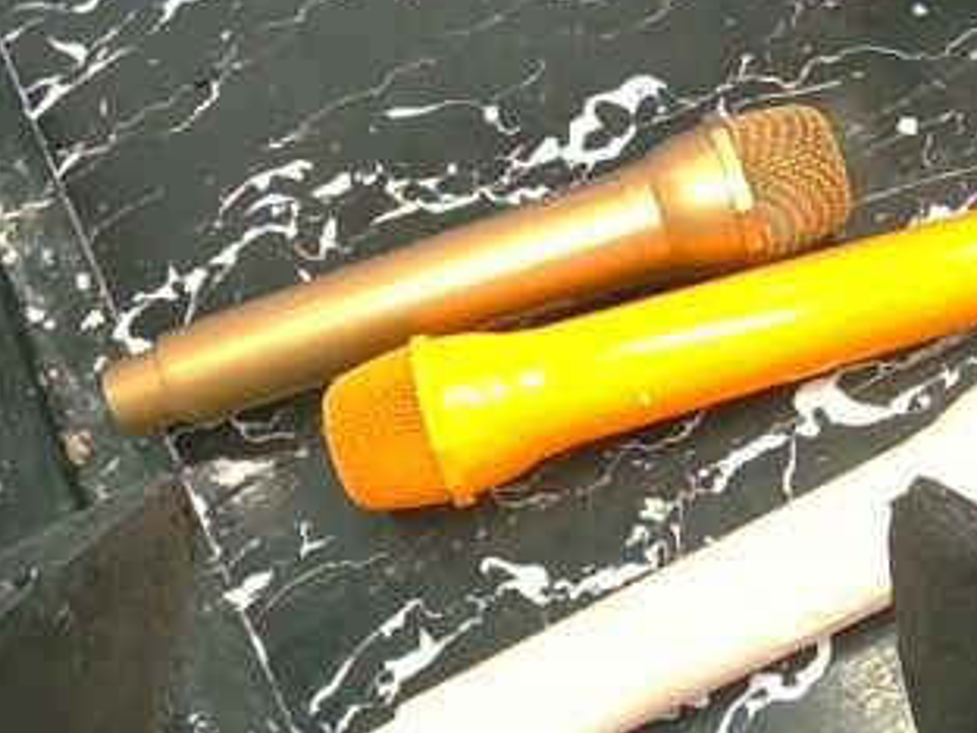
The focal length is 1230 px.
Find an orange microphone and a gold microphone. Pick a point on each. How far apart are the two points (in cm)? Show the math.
Orange microphone: pixel (436, 421), depth ≈ 32.8 cm
Gold microphone: pixel (743, 192), depth ≈ 34.7 cm
Difference in the image plane ≈ 10.6 cm
Depth difference = 34.7 - 32.8 = 1.9 cm
Distance = √(difference in the image plane² + depth difference²) = √(10.6² + 1.9²) = 10.8 cm
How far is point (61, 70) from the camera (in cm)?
48.4
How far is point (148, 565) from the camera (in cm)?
13.5
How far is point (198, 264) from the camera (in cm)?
42.6
